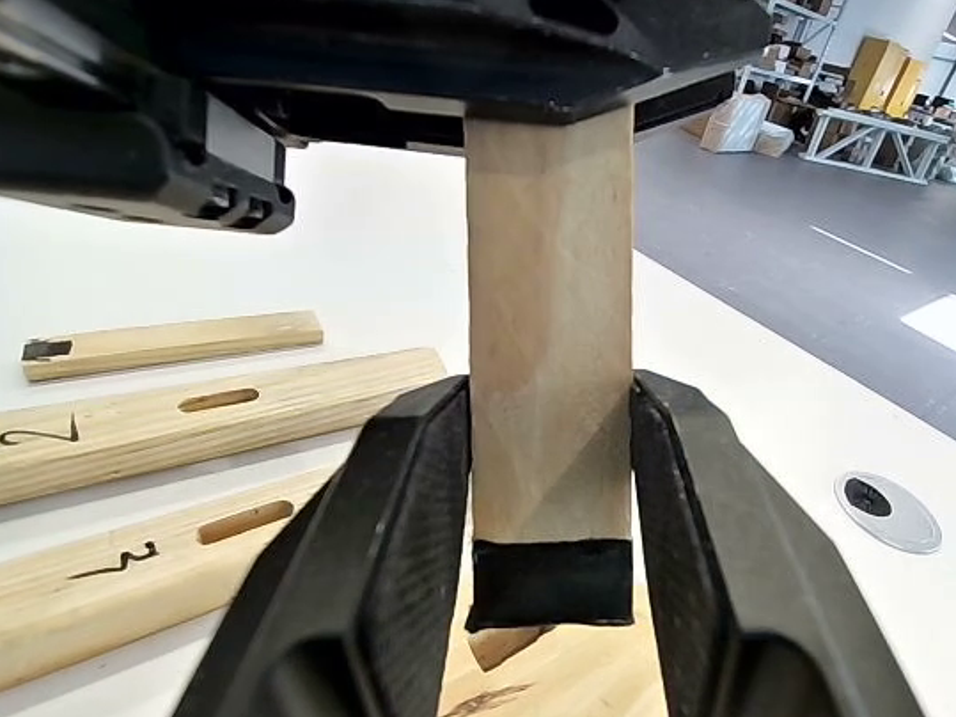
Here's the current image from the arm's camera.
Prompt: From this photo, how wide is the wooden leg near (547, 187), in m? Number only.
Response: 0.028

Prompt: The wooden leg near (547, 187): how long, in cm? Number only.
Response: 8.4

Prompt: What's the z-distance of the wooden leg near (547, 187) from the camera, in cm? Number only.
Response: 8.9

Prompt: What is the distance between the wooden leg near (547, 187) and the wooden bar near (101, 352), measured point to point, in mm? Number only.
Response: 297

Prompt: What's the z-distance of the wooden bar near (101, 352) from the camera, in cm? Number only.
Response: 27.9

